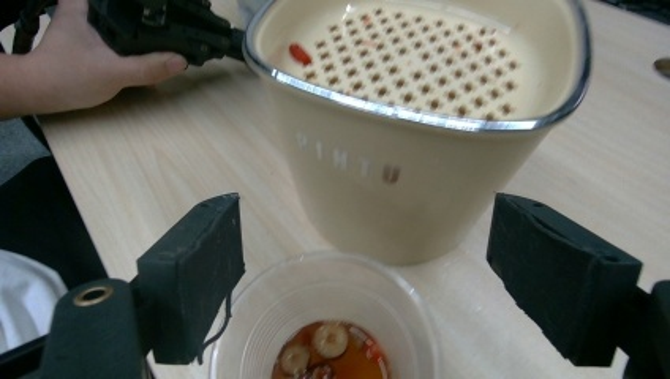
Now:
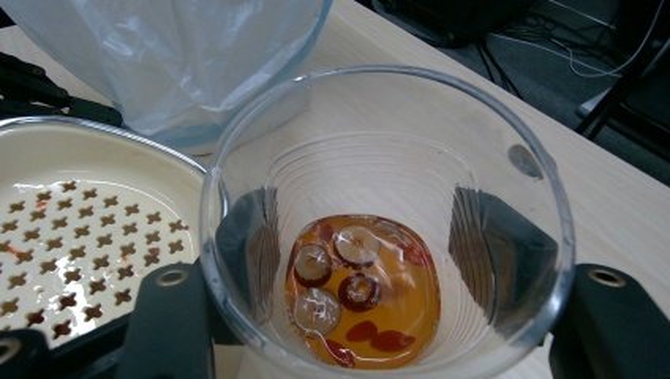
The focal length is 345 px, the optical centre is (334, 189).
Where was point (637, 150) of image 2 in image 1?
out of view
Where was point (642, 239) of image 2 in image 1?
out of view
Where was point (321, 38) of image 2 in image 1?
out of view
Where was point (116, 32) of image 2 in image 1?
out of view
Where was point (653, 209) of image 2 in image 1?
out of view
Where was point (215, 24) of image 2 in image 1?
out of view
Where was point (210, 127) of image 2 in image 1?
hidden
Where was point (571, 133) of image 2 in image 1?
out of view
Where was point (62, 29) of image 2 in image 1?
out of view
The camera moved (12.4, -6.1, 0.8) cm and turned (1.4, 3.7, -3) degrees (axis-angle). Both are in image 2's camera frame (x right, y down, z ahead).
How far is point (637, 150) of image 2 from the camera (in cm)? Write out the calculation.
In image 1: out of view, so can't triangulate
Depth by eye: about 129.4 cm
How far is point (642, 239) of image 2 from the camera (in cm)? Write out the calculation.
In image 1: out of view, so can't triangulate
Depth by eye: about 30.8 cm
